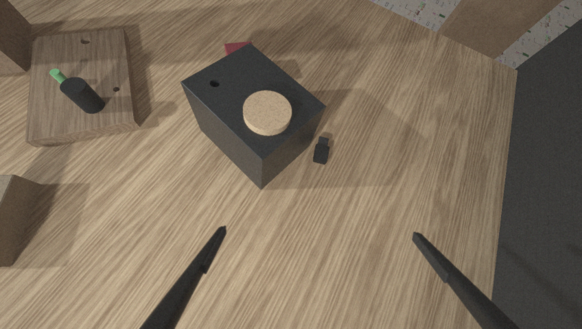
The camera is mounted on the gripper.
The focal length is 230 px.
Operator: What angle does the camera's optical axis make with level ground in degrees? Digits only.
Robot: 65
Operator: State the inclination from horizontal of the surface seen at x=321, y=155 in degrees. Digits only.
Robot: 1
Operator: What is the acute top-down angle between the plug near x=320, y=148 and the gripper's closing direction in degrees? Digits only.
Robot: 80
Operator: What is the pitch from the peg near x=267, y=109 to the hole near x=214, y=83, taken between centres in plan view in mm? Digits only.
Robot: 56
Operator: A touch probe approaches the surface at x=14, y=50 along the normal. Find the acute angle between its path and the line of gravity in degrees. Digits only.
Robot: 90
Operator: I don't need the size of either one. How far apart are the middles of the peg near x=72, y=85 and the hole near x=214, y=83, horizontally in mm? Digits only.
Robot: 142
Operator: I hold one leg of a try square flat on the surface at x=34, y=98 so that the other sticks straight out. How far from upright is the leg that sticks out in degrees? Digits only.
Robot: 0
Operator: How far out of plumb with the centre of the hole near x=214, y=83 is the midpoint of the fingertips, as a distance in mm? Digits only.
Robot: 152
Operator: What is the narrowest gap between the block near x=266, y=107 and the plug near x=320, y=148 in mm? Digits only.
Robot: 7
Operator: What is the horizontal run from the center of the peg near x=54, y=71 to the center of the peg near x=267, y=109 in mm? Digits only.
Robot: 235
